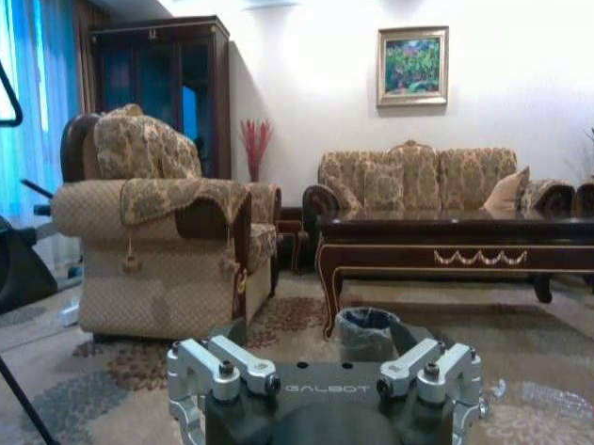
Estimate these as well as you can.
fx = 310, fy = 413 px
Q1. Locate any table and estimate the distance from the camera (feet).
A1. (458, 249), 5.0 feet

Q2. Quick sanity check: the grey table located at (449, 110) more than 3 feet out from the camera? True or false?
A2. I don't see a grey table.

